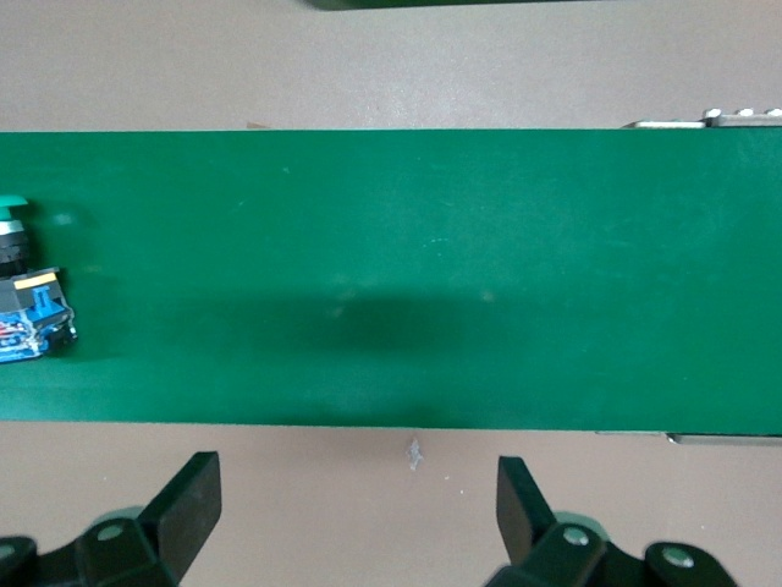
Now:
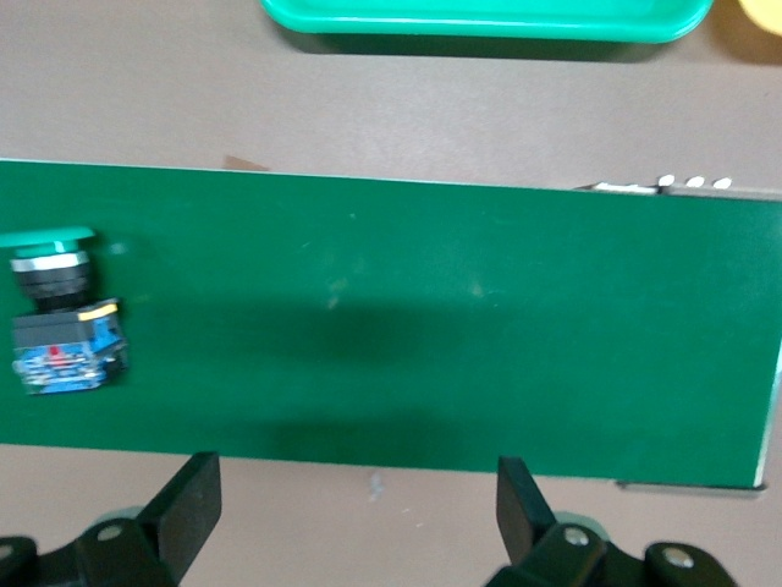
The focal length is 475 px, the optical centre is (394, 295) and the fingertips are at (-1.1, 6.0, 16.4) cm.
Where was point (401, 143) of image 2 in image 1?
[426, 99]
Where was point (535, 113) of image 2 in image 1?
[566, 58]
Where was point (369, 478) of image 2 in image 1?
[408, 446]
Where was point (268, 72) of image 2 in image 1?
[285, 33]
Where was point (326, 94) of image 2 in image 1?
[346, 52]
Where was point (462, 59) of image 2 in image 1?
[487, 6]
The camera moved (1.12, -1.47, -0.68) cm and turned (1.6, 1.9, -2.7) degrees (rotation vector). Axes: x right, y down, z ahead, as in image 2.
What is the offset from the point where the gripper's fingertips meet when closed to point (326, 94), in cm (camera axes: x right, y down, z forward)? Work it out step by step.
Same point in image 1: (346, 52)
Lens distortion: small
Corrected for the turn = (346, 52) rotated by (-1.6, -1.9, 2.7) degrees = (342, 65)
Parallax in y = 65 - 94 = -29 px
Pixels from centre = 65 - 295 = -230 px
Depth = (focal length * move down - pixels from centre * move ahead) / parallax = (475 * (-1.47) - (-230) * (-0.68)) / (-29) = (-698.25 - 156.4) / (-29) = -854.65 / (-29) = 29.5 cm
Right of the camera = (x - centre x) * depth / focal length = (326 - 394) * 29.5 / 475 = -4.2 cm
Down from the camera = (y - centre y) * depth / focal length = (94 - 295) * 29.5 / 475 = -12.5 cm
Offset = (right, down, depth) - fingertips = (-4.2, -12.5, 29.5) - (-1.1, 6.0, 16.4) = (-3.1, -18.5, 13.1) cm
Between the fingers? no
